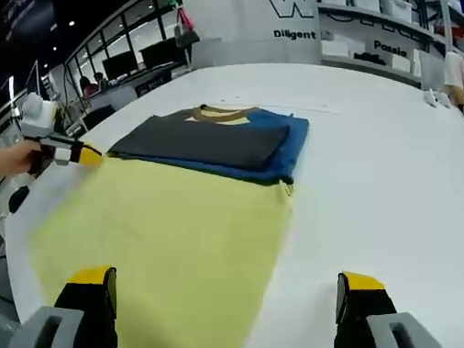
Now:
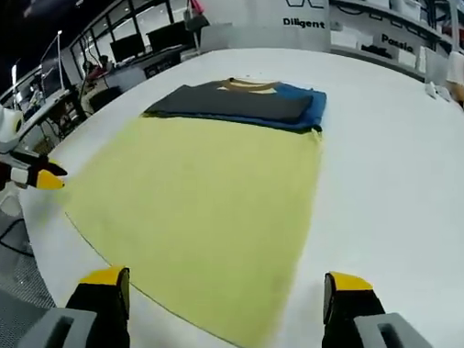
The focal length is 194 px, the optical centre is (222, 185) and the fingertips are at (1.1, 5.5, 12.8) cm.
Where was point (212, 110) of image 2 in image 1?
[172, 153]
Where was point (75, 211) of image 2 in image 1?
[43, 261]
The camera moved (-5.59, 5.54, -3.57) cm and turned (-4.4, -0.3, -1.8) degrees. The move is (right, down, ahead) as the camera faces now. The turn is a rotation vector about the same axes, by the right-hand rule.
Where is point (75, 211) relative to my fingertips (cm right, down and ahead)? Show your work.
Match in image 1: (43, 261)
Lens distortion: too large to triangulate
Depth ≈ 21.2 cm
Right of the camera ≈ -20.5 cm
Down from the camera ≈ 3.7 cm
From the fingertips = (right, down, depth) - fingertips = (-20.5, 3.7, 21.2) - (1.1, 5.5, 12.8) = (-21.6, -1.8, 8.4) cm
Between the fingers? no
